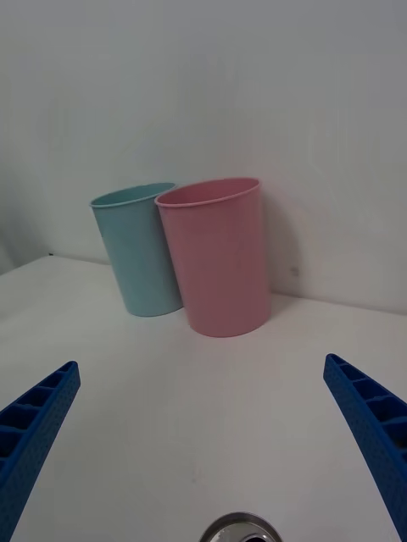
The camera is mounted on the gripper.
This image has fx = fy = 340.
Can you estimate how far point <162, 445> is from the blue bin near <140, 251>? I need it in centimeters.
about 31.4 centimeters
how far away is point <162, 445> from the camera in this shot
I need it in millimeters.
about 371 millimeters
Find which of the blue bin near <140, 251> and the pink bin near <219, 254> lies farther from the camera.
the blue bin
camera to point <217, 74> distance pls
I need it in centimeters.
about 52.0 centimeters
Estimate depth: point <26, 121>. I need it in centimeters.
about 89.2 centimeters
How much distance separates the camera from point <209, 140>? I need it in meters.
about 0.579 meters
